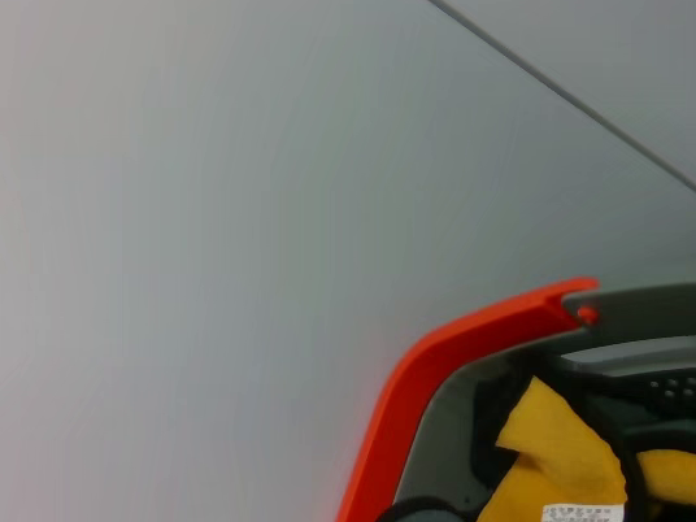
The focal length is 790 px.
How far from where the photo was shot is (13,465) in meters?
0.329

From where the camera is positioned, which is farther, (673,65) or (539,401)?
(673,65)

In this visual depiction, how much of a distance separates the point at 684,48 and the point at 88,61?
347 millimetres

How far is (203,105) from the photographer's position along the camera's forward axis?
1.210 feet

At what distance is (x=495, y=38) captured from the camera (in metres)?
0.442

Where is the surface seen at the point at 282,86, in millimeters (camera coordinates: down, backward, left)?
(-85, -386, 32)

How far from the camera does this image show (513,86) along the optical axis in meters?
0.444

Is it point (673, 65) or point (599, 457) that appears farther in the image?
point (673, 65)

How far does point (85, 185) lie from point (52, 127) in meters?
0.027

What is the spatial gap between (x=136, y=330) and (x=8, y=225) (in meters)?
0.069

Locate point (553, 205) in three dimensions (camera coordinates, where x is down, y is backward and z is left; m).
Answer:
(-0.031, -0.446, -0.115)

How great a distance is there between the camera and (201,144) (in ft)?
1.207

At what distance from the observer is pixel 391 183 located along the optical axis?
0.409 meters

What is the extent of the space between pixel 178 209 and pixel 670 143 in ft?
0.971

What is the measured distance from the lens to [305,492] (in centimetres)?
38.7

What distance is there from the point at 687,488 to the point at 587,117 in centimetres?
23.5

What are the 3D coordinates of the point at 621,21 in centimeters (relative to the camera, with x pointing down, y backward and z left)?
(-14.2, -47.2, -16.1)

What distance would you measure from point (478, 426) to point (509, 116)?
17.5 centimetres

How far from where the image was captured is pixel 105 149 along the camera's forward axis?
13.77 inches

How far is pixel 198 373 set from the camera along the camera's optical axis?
36.4cm
